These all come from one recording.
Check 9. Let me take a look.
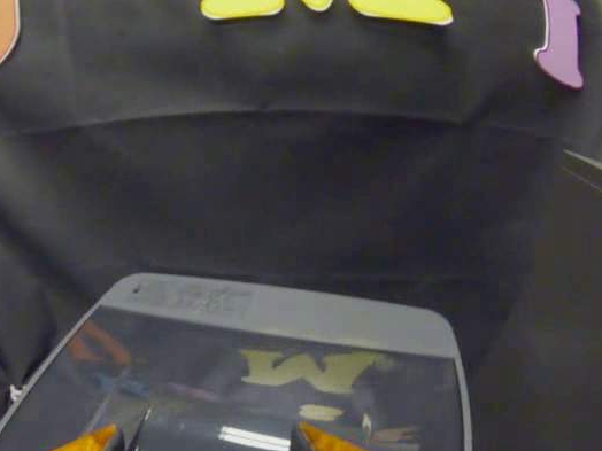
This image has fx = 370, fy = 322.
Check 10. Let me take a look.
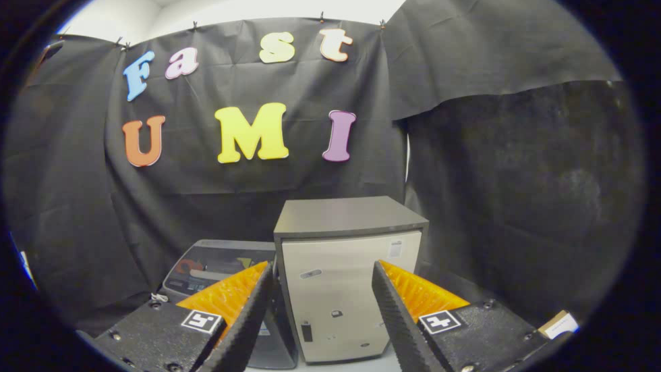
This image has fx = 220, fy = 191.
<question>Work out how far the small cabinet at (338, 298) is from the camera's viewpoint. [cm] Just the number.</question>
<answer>53.2</answer>
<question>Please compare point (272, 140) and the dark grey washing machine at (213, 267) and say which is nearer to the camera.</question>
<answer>dark grey washing machine at (213, 267)</answer>
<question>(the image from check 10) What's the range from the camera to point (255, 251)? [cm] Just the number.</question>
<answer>74.9</answer>
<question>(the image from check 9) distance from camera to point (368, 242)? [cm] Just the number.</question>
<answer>65.0</answer>
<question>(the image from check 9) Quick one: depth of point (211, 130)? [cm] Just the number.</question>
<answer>56.5</answer>
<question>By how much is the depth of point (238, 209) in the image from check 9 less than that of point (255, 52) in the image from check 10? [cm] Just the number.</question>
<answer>31.2</answer>
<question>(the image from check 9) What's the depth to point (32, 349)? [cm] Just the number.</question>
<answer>79.5</answer>
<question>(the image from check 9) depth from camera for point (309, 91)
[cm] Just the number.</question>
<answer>53.2</answer>
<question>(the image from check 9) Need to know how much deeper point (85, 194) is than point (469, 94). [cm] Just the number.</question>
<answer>10.2</answer>
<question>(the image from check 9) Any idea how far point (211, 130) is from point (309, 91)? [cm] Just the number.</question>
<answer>17.0</answer>
